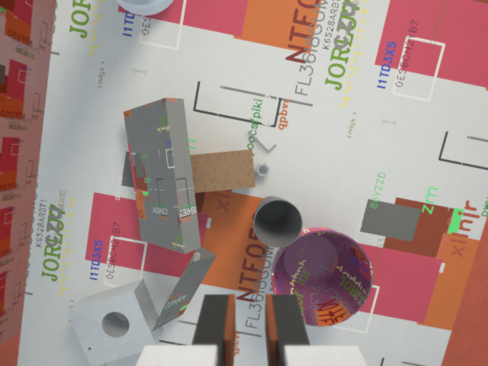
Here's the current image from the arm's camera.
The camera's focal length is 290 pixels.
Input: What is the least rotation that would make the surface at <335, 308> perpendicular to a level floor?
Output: 13 degrees
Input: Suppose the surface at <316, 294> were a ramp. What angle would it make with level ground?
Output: 58 degrees
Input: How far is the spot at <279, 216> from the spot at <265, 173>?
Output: 6.0 centimeters
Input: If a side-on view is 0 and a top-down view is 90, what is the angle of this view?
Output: 83 degrees
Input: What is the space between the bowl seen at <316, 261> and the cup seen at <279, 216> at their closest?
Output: 0.4 centimeters
